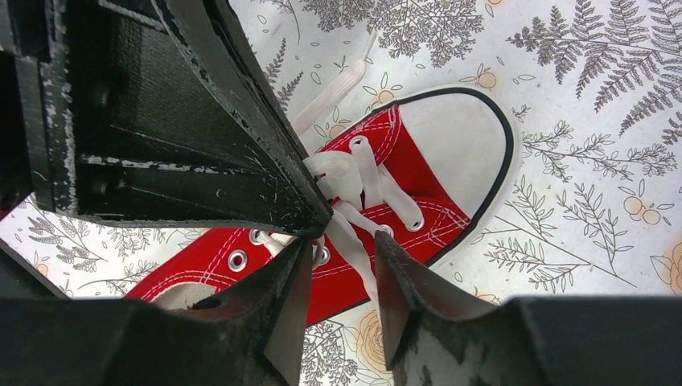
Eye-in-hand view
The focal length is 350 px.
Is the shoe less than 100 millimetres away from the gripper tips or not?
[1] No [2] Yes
[2]
